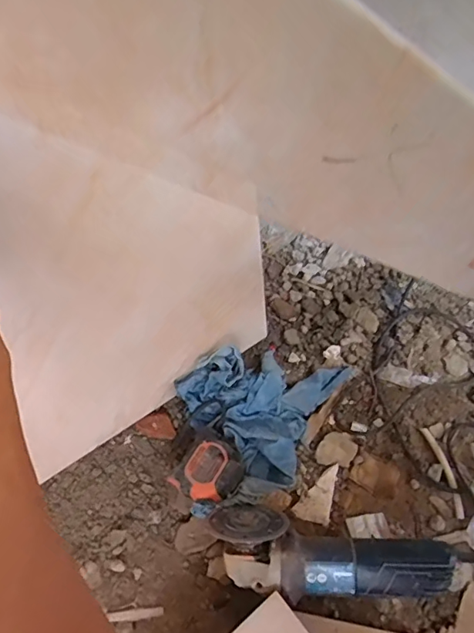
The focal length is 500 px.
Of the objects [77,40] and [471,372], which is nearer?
[77,40]

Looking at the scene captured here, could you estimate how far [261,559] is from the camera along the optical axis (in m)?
0.57

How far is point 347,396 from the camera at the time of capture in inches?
29.67

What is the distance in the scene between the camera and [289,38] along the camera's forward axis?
7.55 inches

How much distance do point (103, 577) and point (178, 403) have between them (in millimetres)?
244

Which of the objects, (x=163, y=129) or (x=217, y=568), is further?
(x=217, y=568)

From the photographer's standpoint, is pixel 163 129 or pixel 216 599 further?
pixel 216 599

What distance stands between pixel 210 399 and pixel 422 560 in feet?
1.09

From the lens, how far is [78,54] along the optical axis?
0.18m

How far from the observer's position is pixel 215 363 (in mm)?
720

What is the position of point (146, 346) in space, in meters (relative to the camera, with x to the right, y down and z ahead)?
(-0.118, 0.040, 0.649)

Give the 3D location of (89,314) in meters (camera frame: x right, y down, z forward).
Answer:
(-0.163, -0.002, 0.551)

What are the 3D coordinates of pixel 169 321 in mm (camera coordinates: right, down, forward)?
(-86, 8, 635)

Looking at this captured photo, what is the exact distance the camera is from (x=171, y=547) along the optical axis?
2.136ft

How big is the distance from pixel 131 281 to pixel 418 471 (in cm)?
47.4

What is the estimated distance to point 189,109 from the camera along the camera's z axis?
21.2 centimetres

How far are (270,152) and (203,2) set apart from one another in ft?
0.23

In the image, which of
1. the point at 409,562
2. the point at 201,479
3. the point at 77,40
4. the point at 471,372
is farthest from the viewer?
the point at 471,372

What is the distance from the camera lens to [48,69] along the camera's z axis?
18.9cm

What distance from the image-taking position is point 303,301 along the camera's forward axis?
33.93 inches

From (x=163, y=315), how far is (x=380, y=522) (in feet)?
1.29

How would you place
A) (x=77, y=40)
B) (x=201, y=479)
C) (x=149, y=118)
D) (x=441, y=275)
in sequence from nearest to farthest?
(x=77, y=40) < (x=149, y=118) < (x=441, y=275) < (x=201, y=479)
